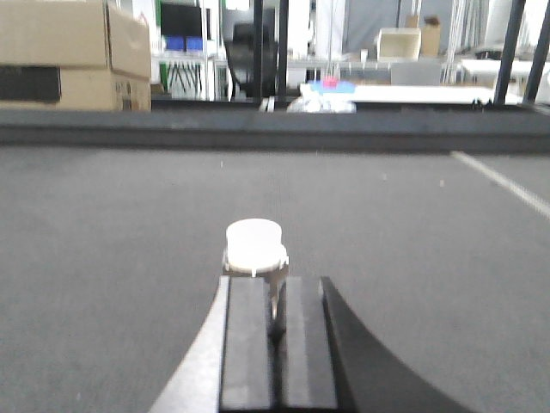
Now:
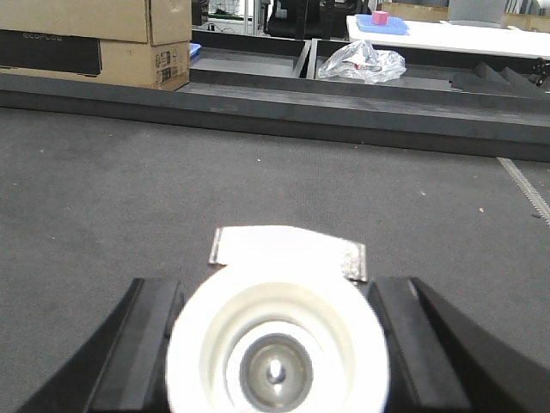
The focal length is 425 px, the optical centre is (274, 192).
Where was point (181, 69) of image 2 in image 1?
[142, 105]
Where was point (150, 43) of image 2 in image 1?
[110, 68]
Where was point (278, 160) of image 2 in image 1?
[240, 164]
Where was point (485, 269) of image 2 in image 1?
[451, 220]
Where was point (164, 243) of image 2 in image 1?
[123, 221]
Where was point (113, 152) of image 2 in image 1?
[71, 166]
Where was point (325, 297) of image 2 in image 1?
out of view
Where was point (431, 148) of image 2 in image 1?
[388, 149]
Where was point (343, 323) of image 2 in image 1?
out of view
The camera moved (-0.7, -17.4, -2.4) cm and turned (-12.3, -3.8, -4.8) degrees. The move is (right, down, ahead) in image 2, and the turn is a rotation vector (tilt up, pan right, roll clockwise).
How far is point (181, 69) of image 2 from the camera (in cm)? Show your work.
Same point in image 1: (142, 105)
Lens distortion: small
Without the rotation = (142, 105) rotated by (12.3, 3.8, 4.8) degrees = (176, -4)
Disparity in y = -4 - 69 = -73 px
Pixels from centre = -4 - 192 = -196 px
Depth = (focal length × move down - pixels from centre × move ahead) / disparity = (425 × (-17.4) - (-196) × (-2.4)) / (-73) = (-7395 - 470.4) / (-73) = -7865.4 / (-73) = 107.7 cm
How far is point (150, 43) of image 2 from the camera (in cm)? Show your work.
Same point in image 1: (110, 68)
Lens distortion: small
Without the rotation = (110, 68) rotated by (12.3, 3.8, 4.8) degrees = (143, -49)
Disparity in y = -49 - 43 = -92 px
Pixels from centre = -49 - 192 = -241 px
Depth = (focal length × move down - pixels from centre × move ahead) / disparity = (425 × (-17.4) - (-241) × (-2.4)) / (-92) = (-7395 - 578.4) / (-92) = -7973.4 / (-92) = 86.7 cm
